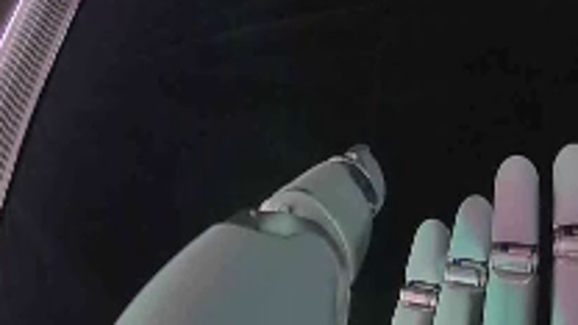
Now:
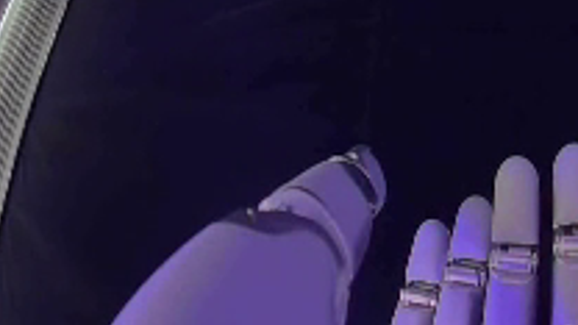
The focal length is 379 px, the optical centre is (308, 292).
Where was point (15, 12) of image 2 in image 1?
[26, 7]
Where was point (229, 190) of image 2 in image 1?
[230, 206]
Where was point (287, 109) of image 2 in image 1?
[291, 131]
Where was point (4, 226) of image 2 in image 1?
[3, 220]
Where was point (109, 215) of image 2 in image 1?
[110, 219]
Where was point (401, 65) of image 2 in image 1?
[404, 96]
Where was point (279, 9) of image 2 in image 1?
[287, 31]
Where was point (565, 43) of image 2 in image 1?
[565, 84]
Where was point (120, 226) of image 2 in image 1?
[120, 231]
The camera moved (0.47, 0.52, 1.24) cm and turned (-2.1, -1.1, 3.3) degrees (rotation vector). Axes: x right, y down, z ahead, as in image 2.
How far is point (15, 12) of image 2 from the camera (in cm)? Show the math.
Same point in image 1: (26, 7)
Lens distortion: too large to triangulate
Depth ≈ 105.3 cm
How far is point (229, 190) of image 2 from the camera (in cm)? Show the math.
Same point in image 1: (230, 206)
Lens distortion: too large to triangulate
Depth ≈ 73.9 cm
